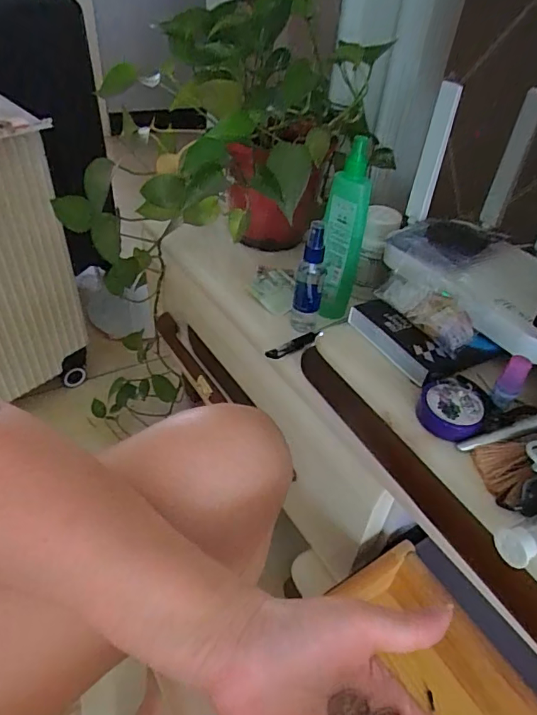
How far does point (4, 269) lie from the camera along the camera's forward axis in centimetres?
81.5

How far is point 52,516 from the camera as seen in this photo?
0.262 m

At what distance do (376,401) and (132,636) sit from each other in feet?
0.858

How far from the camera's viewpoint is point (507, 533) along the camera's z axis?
30.5 cm

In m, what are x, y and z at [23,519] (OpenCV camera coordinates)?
(-0.130, 0.086, 0.257)

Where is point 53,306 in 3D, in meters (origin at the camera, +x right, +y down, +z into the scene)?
(-0.407, -0.096, 0.917)

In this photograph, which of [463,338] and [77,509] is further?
[463,338]

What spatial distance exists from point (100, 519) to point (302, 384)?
279 millimetres

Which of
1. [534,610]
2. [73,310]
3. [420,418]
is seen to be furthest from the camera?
[73,310]

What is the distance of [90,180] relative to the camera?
59.4cm

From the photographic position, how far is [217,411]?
0.361 m

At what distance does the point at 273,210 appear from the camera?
1.948 feet

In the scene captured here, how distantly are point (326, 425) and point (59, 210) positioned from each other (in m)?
0.455

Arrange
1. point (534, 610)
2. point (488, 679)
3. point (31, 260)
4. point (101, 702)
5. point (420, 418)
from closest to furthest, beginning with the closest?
point (534, 610) → point (420, 418) → point (488, 679) → point (101, 702) → point (31, 260)

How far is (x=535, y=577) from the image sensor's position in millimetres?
308

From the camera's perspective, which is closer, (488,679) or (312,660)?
(312,660)

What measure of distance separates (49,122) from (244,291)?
1.238ft

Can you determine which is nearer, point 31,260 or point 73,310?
point 31,260

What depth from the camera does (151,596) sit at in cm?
25.5

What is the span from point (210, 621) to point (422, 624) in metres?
0.112

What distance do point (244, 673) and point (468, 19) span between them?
2.849 ft

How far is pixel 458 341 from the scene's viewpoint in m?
0.419

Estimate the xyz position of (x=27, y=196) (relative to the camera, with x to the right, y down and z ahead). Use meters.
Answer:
(-0.387, -0.259, 0.779)
